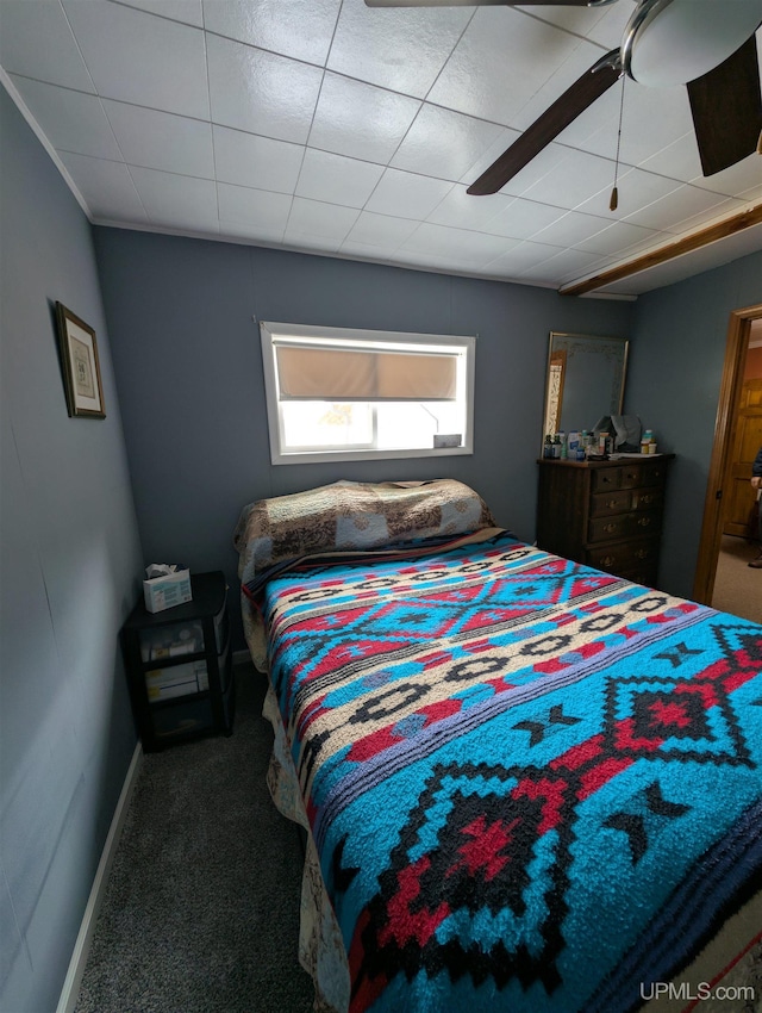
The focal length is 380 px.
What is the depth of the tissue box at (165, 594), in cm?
187.0
